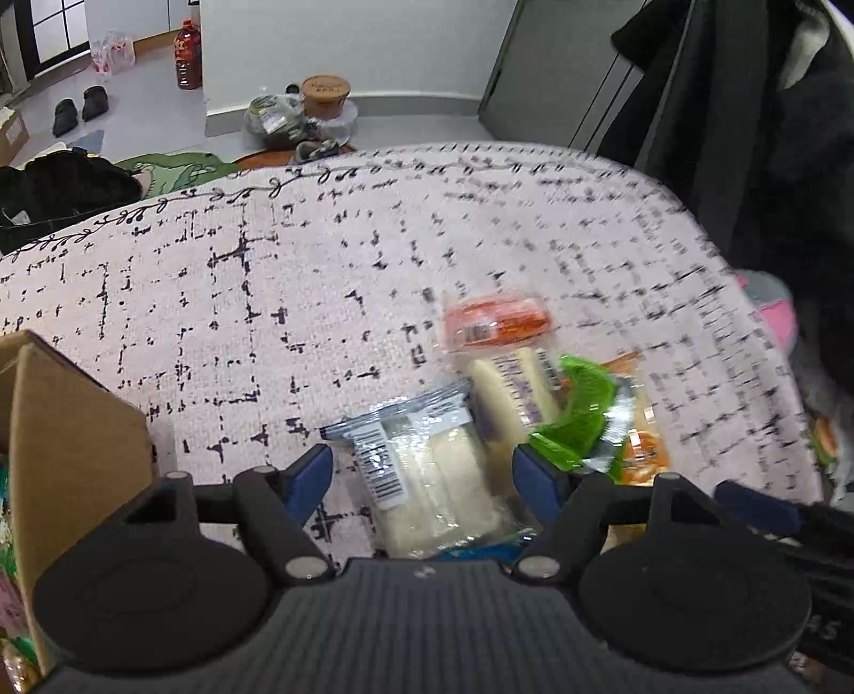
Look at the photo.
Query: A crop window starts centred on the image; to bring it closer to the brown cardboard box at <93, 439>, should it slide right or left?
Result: left
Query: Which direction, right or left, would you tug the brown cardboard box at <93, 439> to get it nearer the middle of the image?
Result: right
